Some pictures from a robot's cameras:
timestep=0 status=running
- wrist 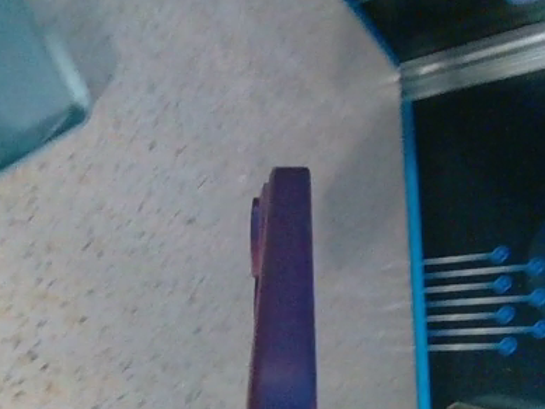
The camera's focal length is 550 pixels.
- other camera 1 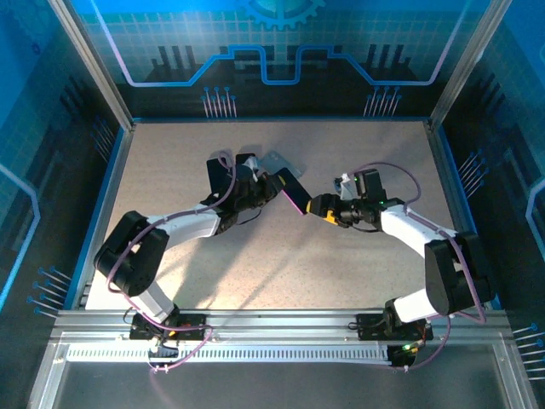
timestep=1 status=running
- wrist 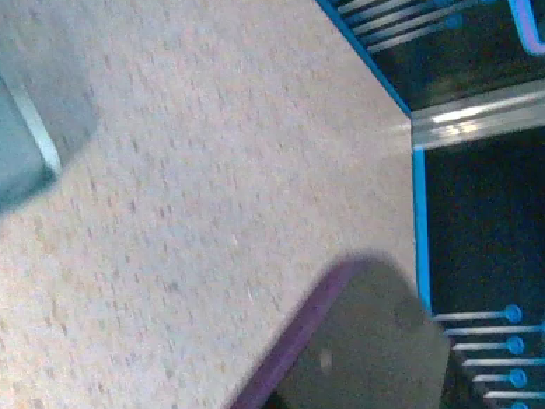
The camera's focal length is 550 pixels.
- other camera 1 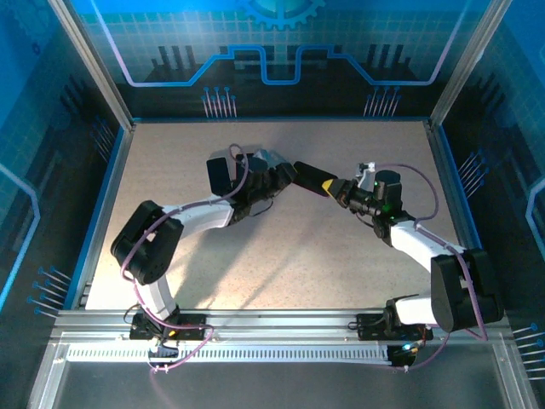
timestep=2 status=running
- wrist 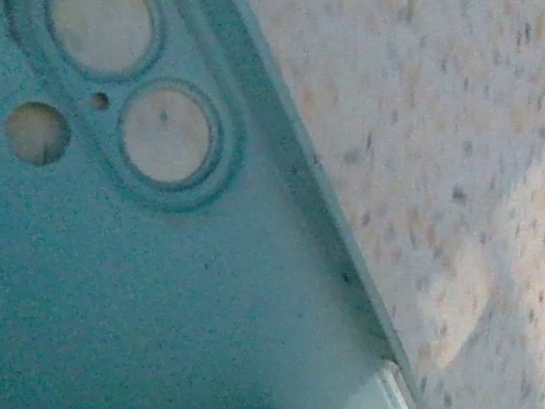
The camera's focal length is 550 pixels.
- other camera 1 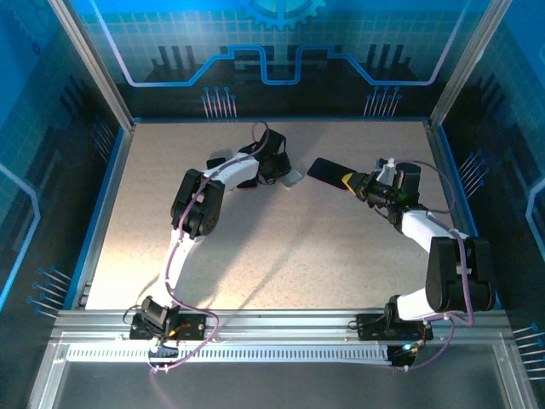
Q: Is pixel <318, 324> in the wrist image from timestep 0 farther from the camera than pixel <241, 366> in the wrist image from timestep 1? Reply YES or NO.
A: YES
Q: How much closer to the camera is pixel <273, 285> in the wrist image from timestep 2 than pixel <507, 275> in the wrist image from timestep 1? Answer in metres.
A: 0.555 m
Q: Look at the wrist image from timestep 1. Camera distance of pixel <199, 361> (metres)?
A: 0.289 m
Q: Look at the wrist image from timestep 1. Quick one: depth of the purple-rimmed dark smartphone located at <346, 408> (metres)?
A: 0.102 m
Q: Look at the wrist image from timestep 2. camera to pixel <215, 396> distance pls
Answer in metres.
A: 0.085 m
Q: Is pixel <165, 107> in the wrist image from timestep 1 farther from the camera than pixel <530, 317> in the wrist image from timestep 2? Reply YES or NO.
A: YES
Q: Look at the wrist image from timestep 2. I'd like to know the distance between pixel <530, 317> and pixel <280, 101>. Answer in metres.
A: 0.084 m
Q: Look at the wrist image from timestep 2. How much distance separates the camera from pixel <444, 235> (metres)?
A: 0.112 m
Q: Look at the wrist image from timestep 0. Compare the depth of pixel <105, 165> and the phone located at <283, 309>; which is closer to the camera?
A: the phone located at <283, 309>
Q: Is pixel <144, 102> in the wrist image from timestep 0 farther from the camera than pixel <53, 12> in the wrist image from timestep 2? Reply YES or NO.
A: YES
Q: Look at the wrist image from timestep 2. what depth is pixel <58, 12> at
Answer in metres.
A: 0.073 m
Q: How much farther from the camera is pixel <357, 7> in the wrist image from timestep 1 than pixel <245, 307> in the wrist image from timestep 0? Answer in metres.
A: 0.222 m
